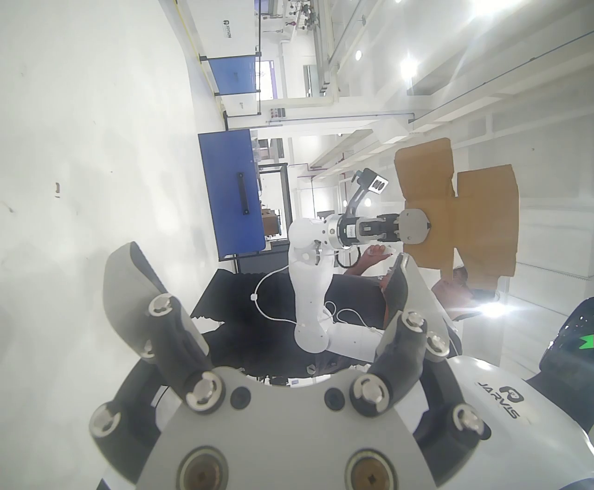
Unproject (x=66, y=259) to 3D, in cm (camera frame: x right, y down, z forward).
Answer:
(-16.2, 1.1, 15.2)

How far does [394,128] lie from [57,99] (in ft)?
23.451

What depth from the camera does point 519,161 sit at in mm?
3858

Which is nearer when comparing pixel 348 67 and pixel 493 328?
pixel 493 328

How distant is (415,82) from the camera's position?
15.471ft

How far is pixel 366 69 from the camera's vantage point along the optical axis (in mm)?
5472

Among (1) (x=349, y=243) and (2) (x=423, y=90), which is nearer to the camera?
(1) (x=349, y=243)

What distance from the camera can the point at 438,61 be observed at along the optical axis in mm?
4041

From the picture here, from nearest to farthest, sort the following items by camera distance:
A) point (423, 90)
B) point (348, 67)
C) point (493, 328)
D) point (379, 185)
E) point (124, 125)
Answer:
point (124, 125) < point (379, 185) < point (493, 328) < point (423, 90) < point (348, 67)

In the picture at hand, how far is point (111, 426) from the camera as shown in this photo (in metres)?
0.062

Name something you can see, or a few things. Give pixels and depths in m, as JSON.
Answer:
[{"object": "carton", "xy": [469, 214], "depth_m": 0.307}]

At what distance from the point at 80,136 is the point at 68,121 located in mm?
14

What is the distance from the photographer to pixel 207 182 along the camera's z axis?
68.0 centimetres

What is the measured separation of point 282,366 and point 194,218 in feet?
1.948

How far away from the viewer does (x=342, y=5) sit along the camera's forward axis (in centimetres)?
465.5

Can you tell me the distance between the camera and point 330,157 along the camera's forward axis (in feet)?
24.441

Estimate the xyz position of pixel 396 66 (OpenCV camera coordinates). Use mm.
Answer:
(2443, -4048, 4776)

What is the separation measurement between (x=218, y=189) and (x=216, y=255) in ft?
0.677
